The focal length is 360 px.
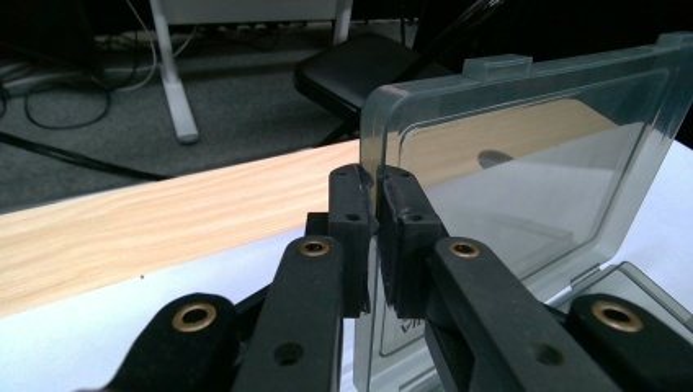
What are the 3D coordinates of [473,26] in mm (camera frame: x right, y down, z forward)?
(198, -265, 551)

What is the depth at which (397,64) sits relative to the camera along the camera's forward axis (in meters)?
0.974

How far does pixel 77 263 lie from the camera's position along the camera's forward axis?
0.232 meters

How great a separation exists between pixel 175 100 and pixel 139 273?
4.195ft

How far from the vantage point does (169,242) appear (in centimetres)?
25.4

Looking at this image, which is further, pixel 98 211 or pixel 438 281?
pixel 98 211

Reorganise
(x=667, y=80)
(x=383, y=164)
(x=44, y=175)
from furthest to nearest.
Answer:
(x=44, y=175), (x=667, y=80), (x=383, y=164)

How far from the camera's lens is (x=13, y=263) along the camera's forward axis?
8.87 inches

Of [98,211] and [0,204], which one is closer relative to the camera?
[98,211]

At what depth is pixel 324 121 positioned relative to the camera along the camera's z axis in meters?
1.459

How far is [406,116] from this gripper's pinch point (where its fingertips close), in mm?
31

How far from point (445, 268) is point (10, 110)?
1.642 meters

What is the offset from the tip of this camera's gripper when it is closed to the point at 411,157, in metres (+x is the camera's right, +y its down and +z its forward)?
(0.014, -0.017, 0.023)

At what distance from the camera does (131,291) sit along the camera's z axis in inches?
8.07

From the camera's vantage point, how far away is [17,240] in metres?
0.236

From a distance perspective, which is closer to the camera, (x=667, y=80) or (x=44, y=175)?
(x=667, y=80)

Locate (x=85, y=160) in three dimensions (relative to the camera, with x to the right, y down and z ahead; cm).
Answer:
(-80.9, -11.0, 109.2)

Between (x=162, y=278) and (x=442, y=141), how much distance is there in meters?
0.181

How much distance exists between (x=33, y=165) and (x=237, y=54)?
3.219 ft

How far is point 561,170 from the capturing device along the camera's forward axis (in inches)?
7.90

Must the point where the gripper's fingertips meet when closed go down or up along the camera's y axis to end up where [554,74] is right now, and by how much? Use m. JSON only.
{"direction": "up", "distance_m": 0.057}

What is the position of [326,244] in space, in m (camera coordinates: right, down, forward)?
(-0.004, 0.010, 0.077)

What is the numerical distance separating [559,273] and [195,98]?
4.819 feet

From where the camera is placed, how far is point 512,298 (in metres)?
0.061

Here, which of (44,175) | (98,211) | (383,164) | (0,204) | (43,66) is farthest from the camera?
(43,66)

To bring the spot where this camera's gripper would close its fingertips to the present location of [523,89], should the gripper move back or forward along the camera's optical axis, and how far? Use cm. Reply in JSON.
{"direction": "forward", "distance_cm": 4.3}
